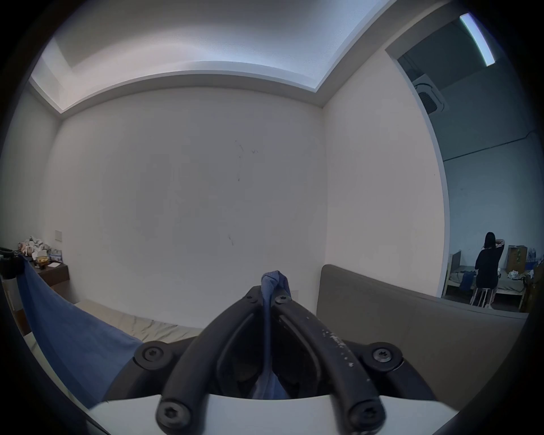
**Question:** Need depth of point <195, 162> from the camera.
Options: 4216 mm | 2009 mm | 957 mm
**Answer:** 957 mm

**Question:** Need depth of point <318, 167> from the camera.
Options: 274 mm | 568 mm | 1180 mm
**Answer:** 1180 mm

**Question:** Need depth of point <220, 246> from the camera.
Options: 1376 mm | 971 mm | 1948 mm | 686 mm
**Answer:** 971 mm

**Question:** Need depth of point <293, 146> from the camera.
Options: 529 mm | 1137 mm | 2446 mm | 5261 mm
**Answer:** 1137 mm

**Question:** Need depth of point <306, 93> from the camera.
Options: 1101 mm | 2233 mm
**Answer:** 1101 mm

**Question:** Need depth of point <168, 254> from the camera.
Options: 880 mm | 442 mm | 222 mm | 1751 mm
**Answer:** 880 mm

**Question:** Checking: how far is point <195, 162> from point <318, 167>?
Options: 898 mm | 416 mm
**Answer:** 898 mm

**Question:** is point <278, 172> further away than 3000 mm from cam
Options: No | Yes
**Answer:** No

